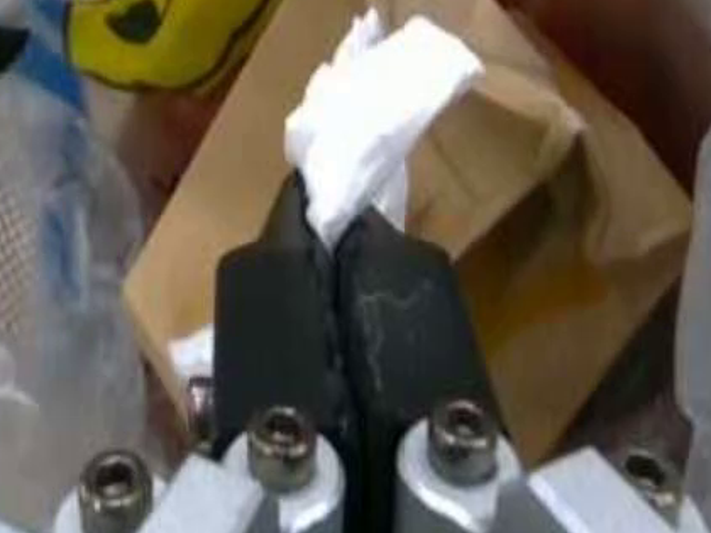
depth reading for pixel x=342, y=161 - 130 mm
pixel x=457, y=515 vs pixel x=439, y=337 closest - pixel x=457, y=515
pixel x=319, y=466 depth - 90 mm
